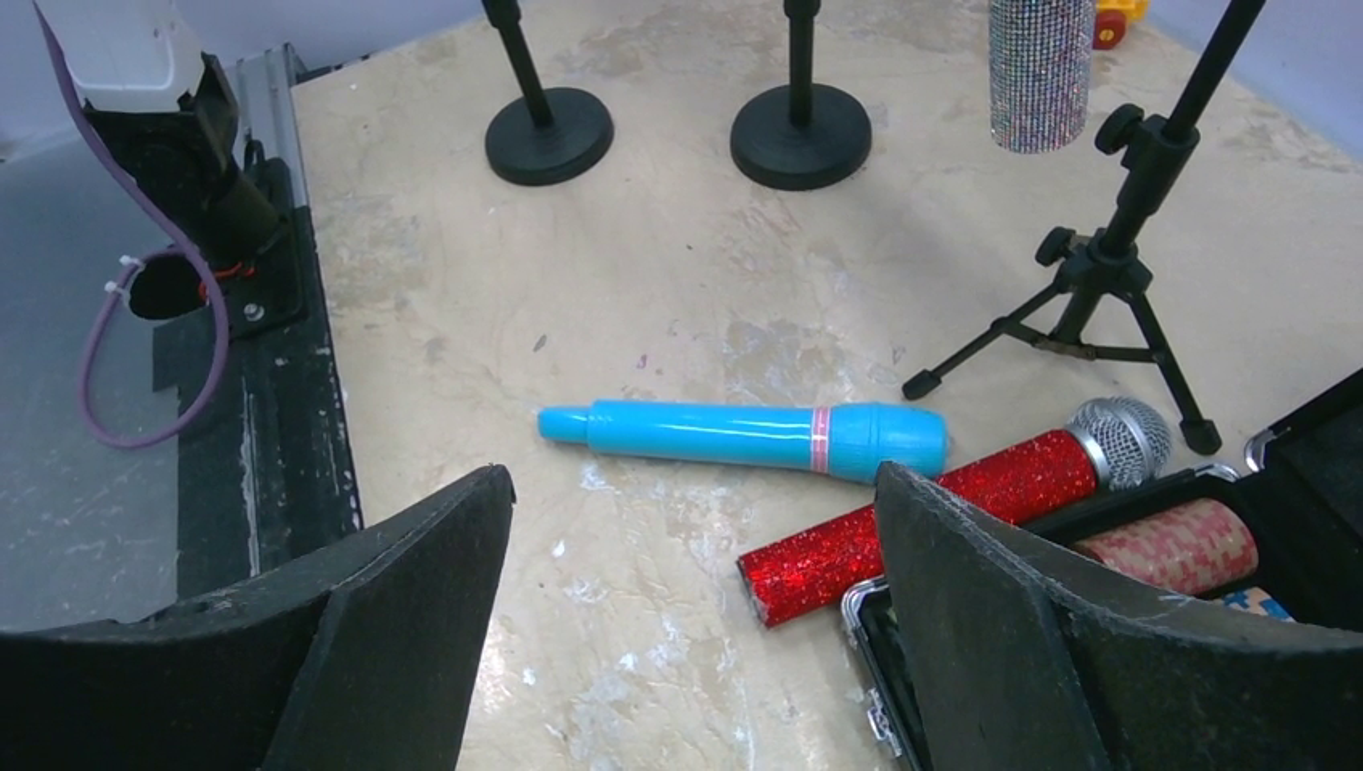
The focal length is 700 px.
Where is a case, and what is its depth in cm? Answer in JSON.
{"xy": [1299, 501], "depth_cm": 32.1}
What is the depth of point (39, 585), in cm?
42.4
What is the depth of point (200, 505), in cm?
43.9
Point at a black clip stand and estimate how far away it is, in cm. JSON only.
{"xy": [1100, 272], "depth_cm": 34.5}
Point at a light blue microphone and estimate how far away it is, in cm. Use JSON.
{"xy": [825, 440], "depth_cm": 37.4}
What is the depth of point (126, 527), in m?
0.437
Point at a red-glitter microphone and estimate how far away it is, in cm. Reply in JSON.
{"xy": [1105, 453], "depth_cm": 34.7}
